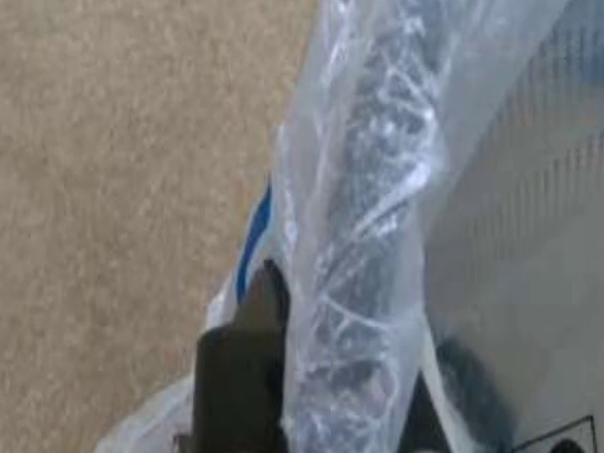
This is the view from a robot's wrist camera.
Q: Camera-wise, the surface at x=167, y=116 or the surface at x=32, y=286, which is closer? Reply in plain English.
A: The surface at x=32, y=286, by the look of it.
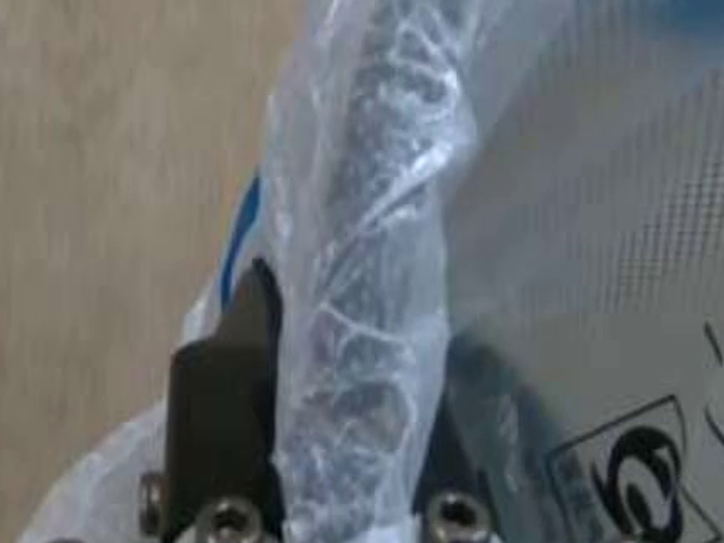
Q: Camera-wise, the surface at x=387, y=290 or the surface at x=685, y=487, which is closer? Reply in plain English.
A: The surface at x=387, y=290, by the look of it.
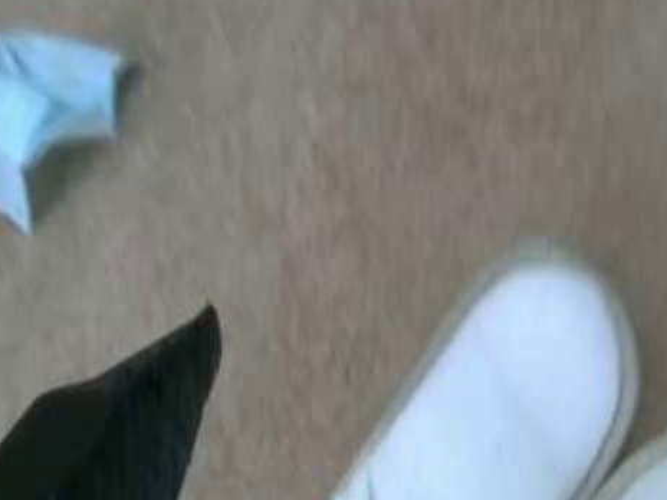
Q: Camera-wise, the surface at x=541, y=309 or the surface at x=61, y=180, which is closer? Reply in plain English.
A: The surface at x=541, y=309, by the look of it.
